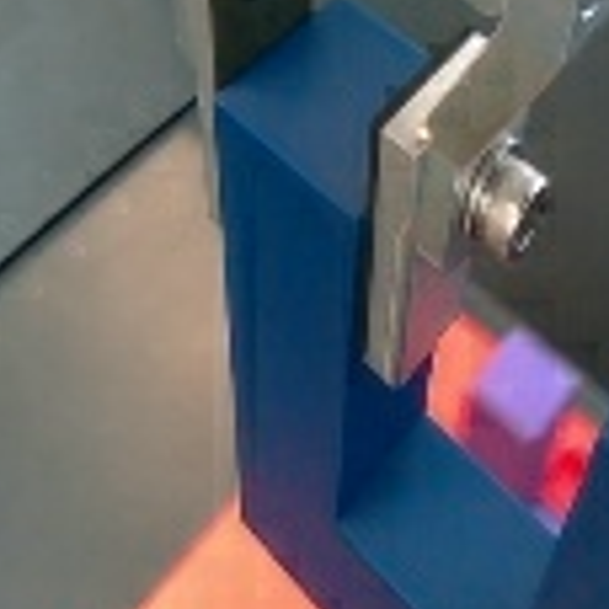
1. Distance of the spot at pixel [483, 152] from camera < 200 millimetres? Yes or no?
Yes.
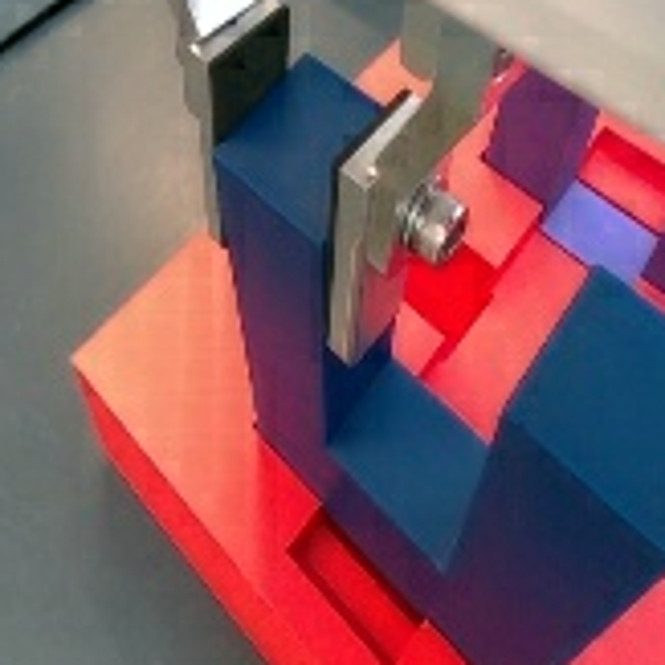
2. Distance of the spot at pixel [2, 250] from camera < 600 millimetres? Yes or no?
Yes.
